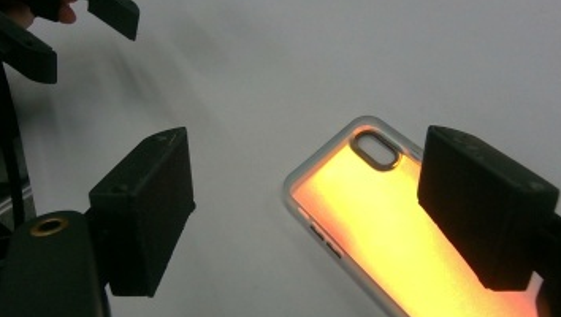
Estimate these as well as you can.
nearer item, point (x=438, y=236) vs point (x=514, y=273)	Point (x=514, y=273).
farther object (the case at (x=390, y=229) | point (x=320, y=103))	Point (x=320, y=103).
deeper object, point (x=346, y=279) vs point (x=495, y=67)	Point (x=495, y=67).
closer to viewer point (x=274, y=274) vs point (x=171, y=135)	Point (x=171, y=135).
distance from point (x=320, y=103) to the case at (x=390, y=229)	10 cm.
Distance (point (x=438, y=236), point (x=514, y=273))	10 cm.
